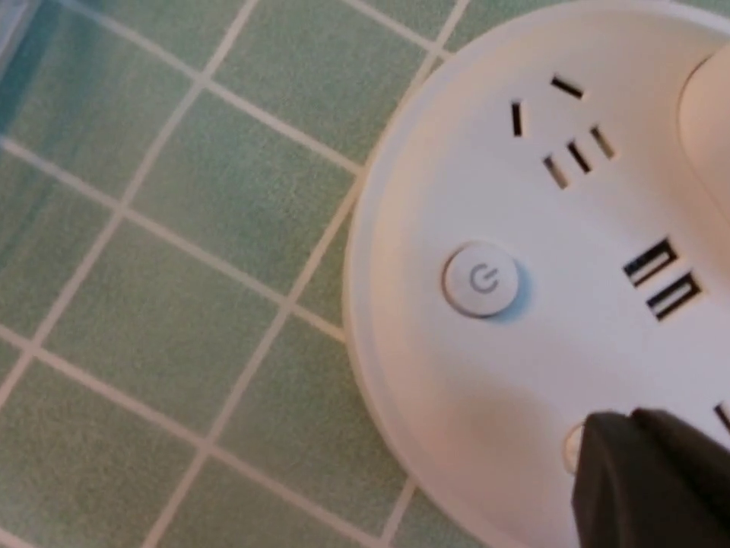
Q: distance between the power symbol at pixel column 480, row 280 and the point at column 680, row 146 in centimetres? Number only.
5.4
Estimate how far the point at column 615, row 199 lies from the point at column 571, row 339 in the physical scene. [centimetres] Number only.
3.2
